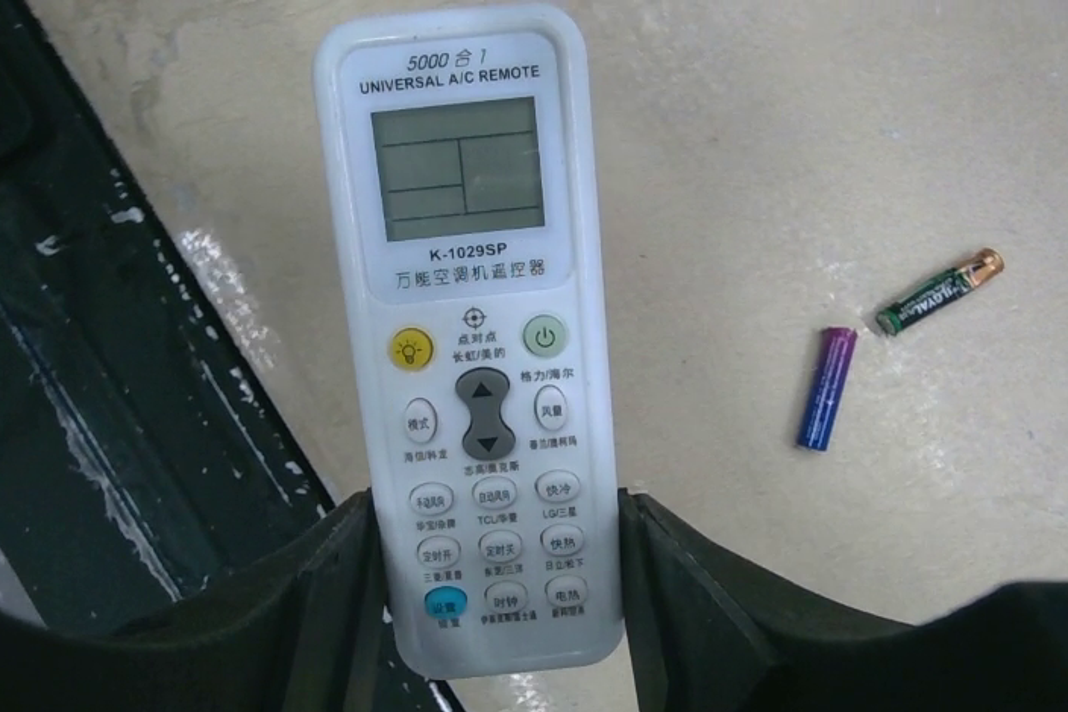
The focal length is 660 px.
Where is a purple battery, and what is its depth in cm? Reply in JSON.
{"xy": [826, 389], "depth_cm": 22.4}
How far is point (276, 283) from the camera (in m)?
0.240
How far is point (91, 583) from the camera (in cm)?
23.8
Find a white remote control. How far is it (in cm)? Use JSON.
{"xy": [474, 334], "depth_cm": 12.0}
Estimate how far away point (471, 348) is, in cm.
12.1
